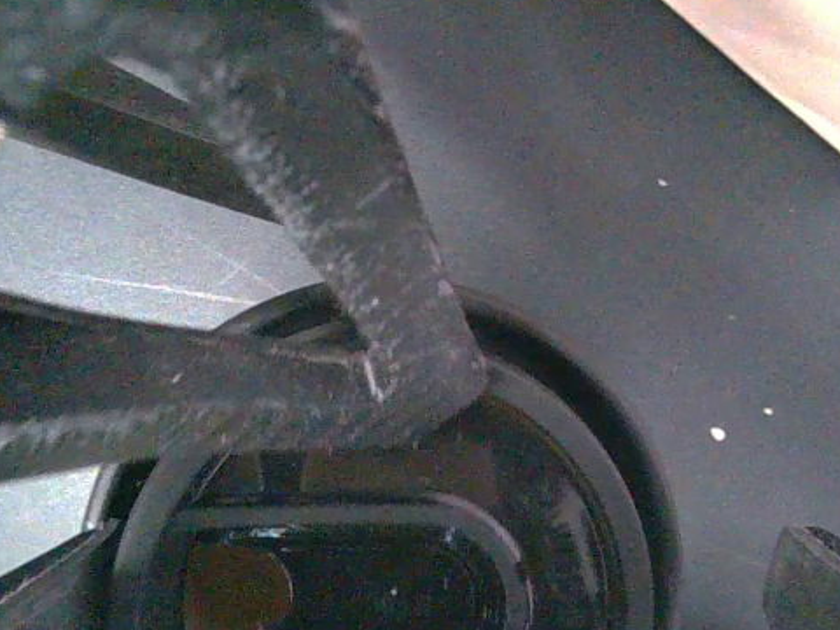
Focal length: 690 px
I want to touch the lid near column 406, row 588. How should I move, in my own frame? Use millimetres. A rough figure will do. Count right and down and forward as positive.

[-6, +3, -2]

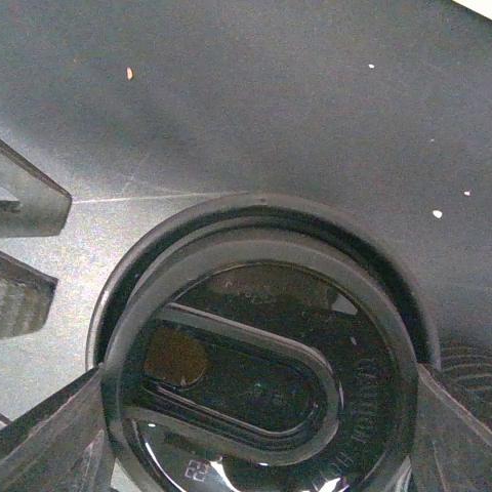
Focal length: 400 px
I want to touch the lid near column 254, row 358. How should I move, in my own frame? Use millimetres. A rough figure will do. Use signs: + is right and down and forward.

[-2, -12, -3]

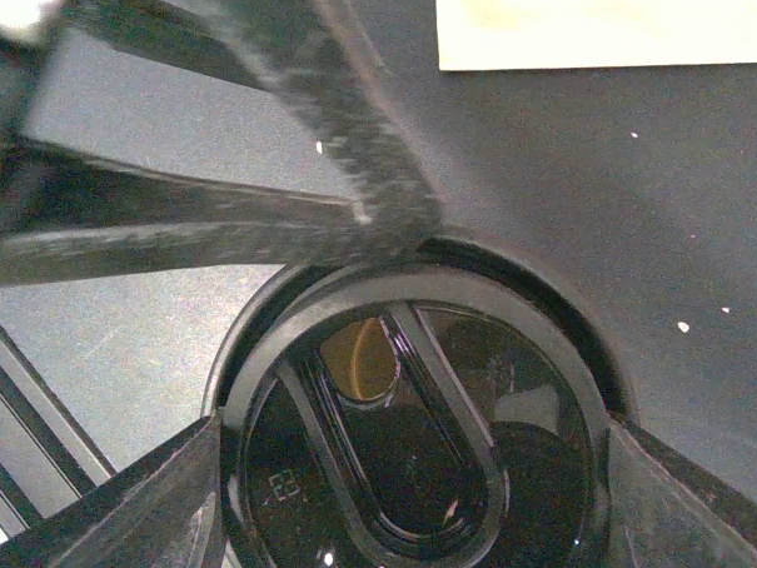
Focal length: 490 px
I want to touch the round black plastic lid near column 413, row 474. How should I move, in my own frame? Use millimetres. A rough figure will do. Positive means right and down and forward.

[+1, +0, -8]

